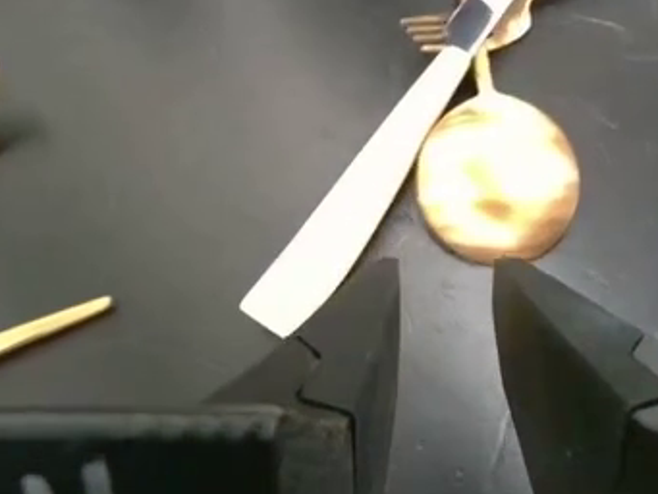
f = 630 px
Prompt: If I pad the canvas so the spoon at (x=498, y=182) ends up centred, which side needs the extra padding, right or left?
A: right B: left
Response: A

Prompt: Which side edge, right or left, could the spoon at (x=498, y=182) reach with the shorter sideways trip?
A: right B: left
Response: A

